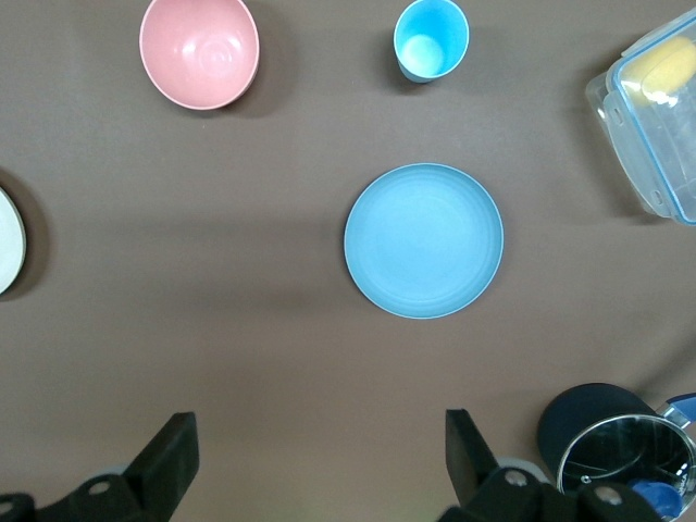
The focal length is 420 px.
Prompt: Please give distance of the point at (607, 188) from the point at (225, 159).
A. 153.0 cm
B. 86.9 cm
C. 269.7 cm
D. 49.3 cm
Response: D.

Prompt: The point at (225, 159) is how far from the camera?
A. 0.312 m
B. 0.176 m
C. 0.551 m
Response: C.

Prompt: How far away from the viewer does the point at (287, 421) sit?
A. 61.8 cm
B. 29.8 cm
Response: A.

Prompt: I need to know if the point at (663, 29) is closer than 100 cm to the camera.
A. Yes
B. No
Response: A.

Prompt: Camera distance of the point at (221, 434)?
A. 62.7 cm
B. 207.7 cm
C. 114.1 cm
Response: A.

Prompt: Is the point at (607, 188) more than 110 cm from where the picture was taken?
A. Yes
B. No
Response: B.

